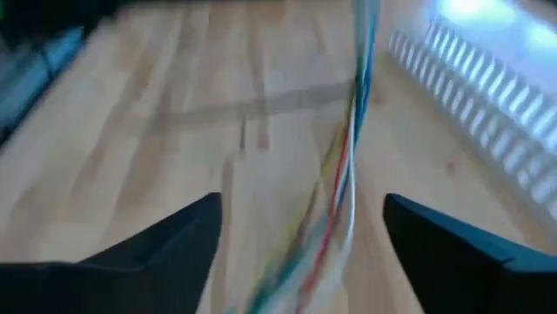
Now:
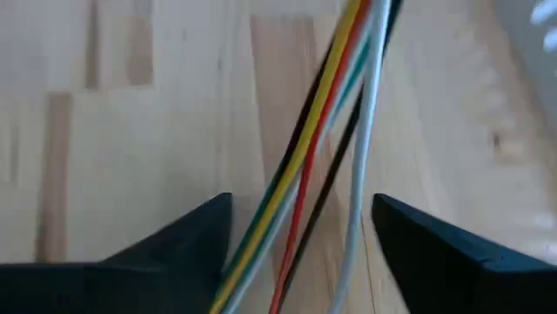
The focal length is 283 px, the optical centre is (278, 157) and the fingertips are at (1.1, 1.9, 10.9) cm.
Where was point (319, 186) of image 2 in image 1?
[341, 188]
